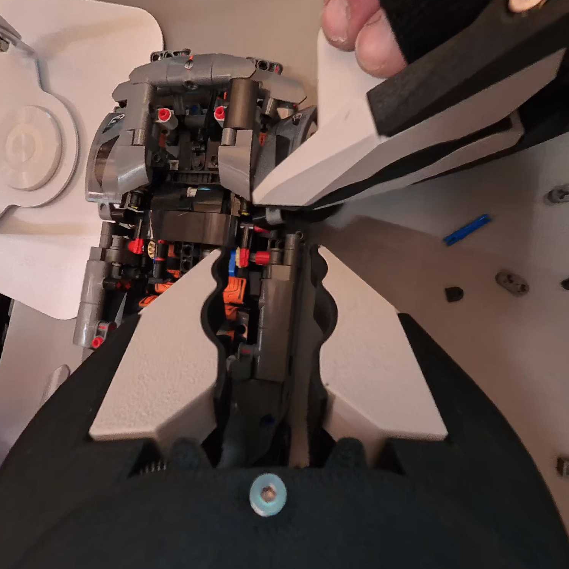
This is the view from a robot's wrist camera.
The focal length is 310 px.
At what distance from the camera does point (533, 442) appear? About 17.0 cm
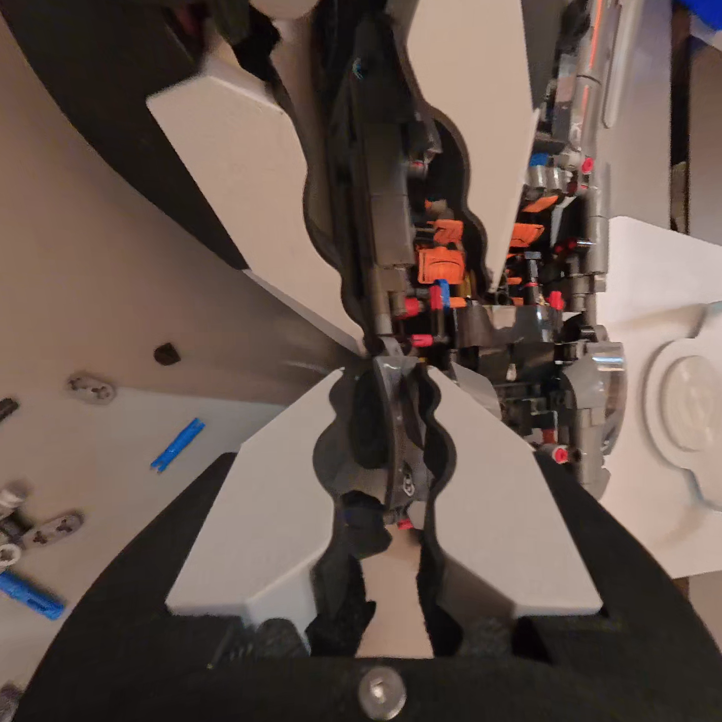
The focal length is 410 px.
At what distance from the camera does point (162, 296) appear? About 17.2 cm
